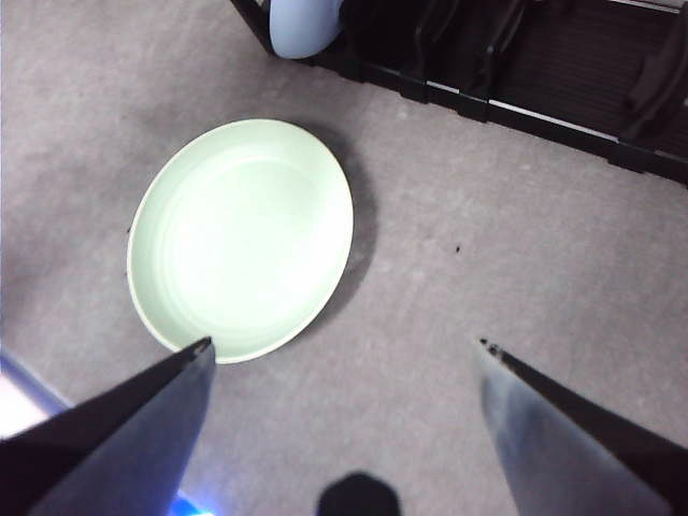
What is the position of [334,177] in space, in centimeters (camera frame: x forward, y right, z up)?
(37.6, -1.4, 6.1)

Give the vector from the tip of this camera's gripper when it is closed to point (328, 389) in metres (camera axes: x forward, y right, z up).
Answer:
(0.231, -0.019, -0.068)

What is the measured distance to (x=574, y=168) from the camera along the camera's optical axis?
1.115 feet

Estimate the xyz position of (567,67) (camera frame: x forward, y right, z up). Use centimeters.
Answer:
(35.1, 15.4, 13.7)

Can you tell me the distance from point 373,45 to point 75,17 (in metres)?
0.38

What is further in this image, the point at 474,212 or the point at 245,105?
the point at 245,105

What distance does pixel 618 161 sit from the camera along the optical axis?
1.073 feet

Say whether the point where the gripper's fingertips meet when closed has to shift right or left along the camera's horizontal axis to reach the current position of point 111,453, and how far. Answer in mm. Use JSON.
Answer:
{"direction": "left", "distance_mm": 41}

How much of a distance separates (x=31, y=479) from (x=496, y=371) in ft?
0.31

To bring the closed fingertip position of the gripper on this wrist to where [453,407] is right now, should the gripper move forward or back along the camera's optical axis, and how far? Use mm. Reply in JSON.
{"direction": "forward", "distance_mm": 202}

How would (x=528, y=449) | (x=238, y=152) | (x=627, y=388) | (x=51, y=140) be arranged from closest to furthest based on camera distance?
1. (x=528, y=449)
2. (x=627, y=388)
3. (x=238, y=152)
4. (x=51, y=140)

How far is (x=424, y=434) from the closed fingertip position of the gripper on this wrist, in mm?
227

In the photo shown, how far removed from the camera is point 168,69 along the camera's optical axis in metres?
0.49

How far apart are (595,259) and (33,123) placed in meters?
0.56

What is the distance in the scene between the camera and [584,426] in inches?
3.47

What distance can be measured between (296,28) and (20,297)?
1.214ft

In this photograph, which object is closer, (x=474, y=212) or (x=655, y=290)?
(x=655, y=290)

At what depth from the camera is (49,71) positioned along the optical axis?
540mm

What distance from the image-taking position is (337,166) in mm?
371

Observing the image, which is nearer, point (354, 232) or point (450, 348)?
point (450, 348)

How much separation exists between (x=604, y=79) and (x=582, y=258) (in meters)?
0.13

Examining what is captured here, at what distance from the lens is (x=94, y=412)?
0.285 feet

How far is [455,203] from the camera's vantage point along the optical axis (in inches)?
14.19

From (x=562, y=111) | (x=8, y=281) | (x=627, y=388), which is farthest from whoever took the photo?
(x=8, y=281)

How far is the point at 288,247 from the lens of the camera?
1.287 ft

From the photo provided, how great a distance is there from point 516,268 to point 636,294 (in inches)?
2.90

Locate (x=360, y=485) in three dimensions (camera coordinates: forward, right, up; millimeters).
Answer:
(330, 5, -156)
